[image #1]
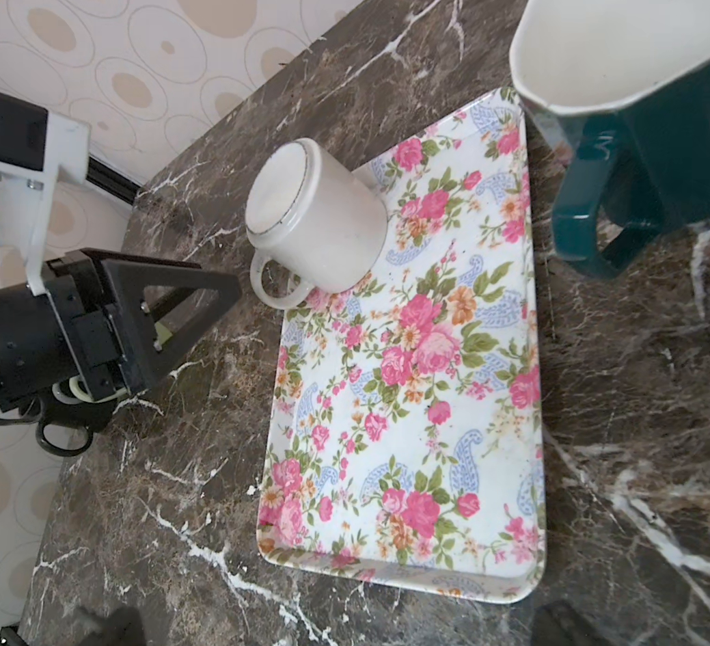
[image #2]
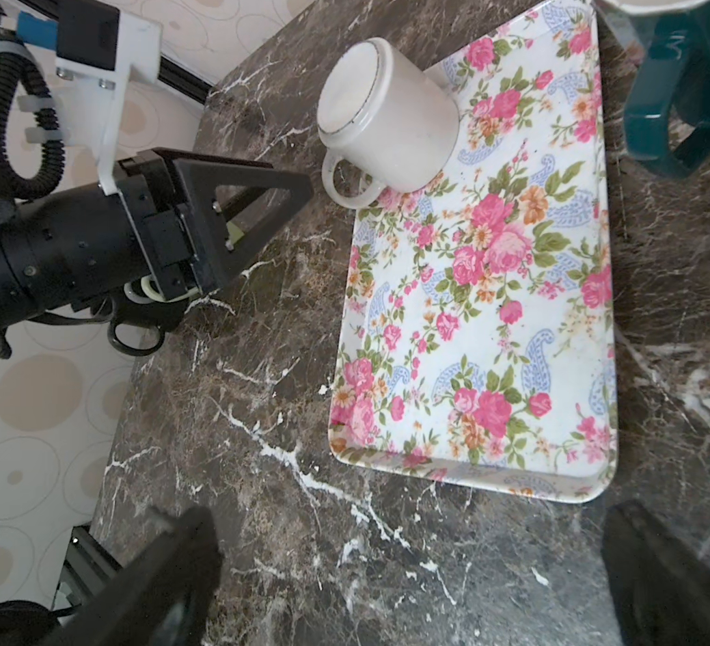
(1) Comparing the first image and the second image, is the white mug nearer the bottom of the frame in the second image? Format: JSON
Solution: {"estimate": "no"}
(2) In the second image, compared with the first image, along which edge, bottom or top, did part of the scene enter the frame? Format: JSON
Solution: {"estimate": "bottom"}
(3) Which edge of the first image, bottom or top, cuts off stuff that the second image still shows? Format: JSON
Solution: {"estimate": "bottom"}
